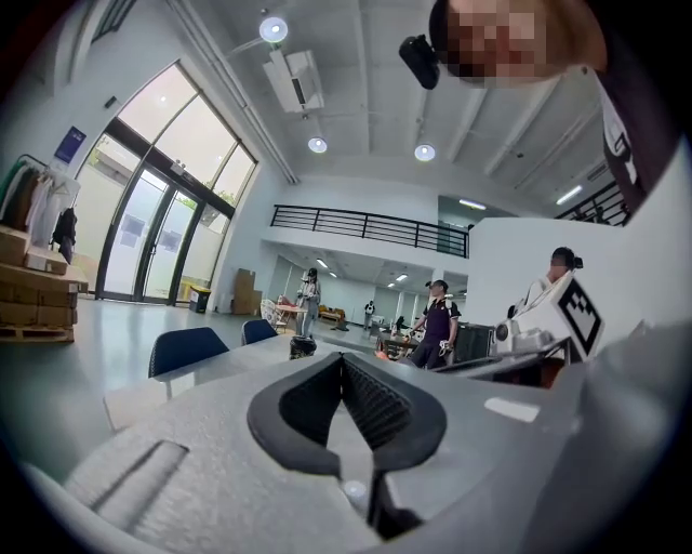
Between the spot at (x=488, y=225) and the spot at (x=273, y=176), the lens is nearest to the spot at (x=488, y=225).
In camera coordinates, the spot at (x=446, y=154) has a depth of 4.25 m.
Of the spot at (x=279, y=176) and the spot at (x=210, y=333), the more remote from the camera is the spot at (x=279, y=176).
Taking depth into account, the spot at (x=404, y=157) and the spot at (x=446, y=154) are 1.43 m apart.
From the viewpoint of this photo, the spot at (x=404, y=157) is 4.79 m away.
The z-distance from the camera to the spot at (x=265, y=338) is 0.95 m.
